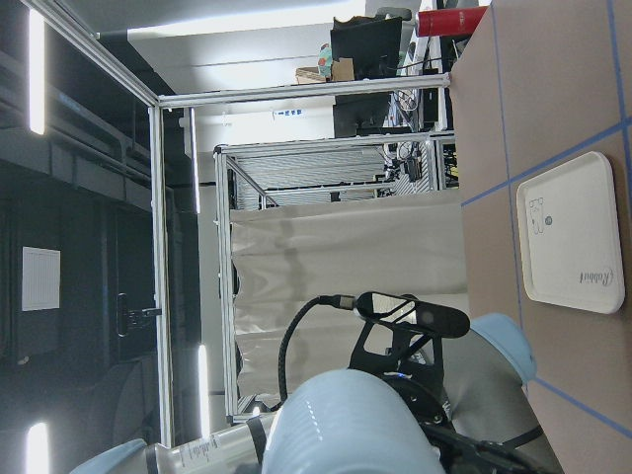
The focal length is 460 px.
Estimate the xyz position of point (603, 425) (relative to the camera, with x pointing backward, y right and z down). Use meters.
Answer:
(-0.659, 0.416, 0.275)

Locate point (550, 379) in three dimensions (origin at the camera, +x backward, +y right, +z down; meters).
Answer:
(-0.828, 0.424, 0.262)

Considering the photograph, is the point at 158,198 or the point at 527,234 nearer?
the point at 527,234

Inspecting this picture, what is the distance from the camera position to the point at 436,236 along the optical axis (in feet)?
6.37

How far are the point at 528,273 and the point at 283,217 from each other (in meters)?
1.25

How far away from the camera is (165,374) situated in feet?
4.49

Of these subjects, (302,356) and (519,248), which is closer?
(519,248)

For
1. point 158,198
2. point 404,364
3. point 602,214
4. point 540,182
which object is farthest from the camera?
point 158,198

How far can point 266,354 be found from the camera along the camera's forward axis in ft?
6.53

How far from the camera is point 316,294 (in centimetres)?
198.3

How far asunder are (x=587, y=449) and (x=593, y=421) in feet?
0.20

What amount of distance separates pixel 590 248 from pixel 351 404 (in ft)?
1.87

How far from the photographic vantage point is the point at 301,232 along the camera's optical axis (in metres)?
1.99

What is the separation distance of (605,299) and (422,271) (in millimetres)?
1320

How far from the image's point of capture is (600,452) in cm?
66.9

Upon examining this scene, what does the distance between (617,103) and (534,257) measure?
1.151 ft

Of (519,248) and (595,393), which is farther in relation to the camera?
(519,248)

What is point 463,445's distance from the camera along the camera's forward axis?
311 millimetres

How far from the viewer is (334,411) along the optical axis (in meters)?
0.24

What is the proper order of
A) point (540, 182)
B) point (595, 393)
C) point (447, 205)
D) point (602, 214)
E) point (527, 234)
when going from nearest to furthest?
point (602, 214), point (595, 393), point (540, 182), point (527, 234), point (447, 205)

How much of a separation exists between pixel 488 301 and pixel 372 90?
0.70 meters

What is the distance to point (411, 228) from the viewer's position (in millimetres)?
1948

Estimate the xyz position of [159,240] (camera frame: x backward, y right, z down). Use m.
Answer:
(-1.393, -0.481, 0.015)
